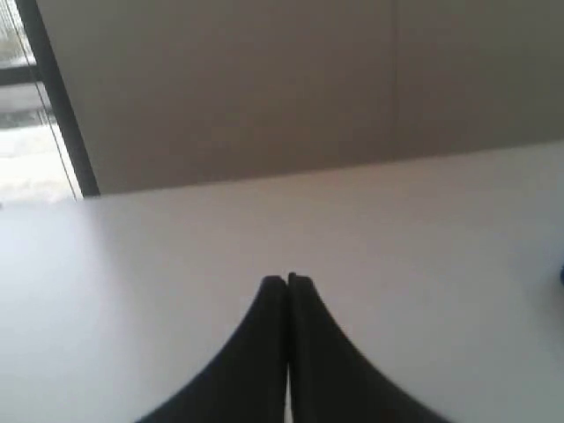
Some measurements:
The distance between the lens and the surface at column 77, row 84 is 73.9 cm.
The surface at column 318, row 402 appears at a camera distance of 6.4 cm.
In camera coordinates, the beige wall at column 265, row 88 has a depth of 75.3 cm.
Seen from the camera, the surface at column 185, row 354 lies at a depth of 37.1 cm.
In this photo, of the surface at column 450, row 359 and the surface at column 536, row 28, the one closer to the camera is the surface at column 450, row 359.
